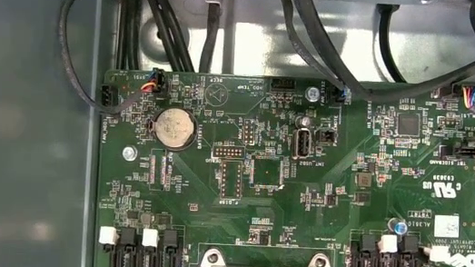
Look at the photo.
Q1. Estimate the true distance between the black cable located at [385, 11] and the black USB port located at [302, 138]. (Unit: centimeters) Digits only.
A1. 9.1

